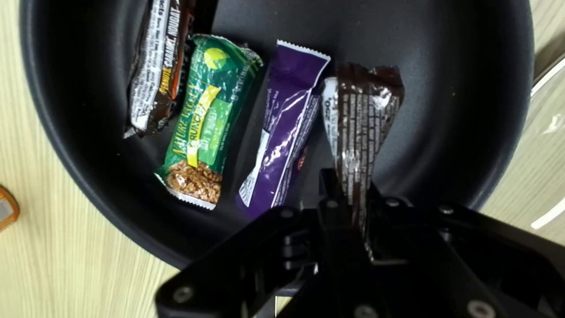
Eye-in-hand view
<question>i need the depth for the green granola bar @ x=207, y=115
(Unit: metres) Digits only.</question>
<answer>0.220</answer>
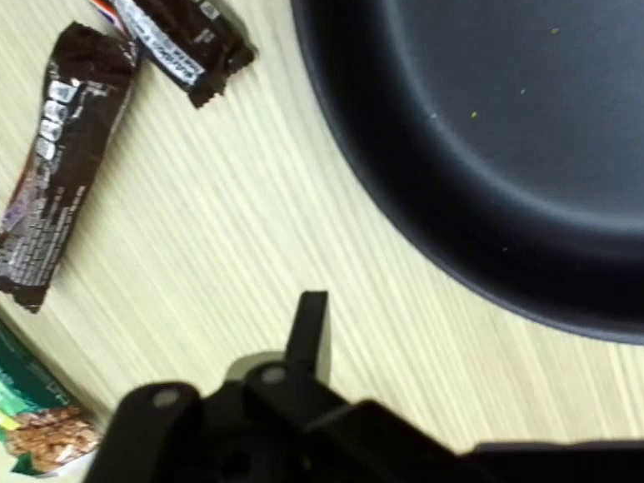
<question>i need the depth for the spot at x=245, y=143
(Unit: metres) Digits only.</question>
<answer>0.279</answer>
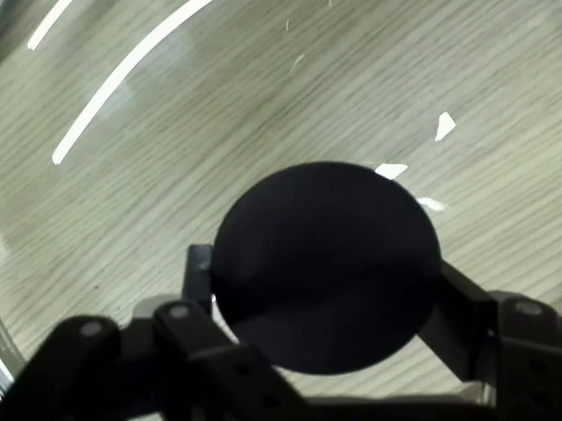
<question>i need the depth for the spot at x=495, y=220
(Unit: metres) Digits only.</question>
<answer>0.249</answer>
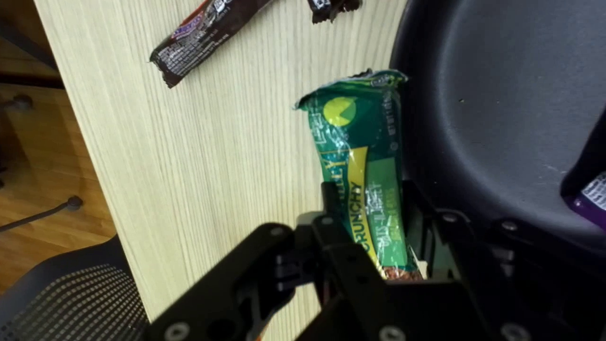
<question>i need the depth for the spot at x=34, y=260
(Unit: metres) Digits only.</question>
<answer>2.130</answer>
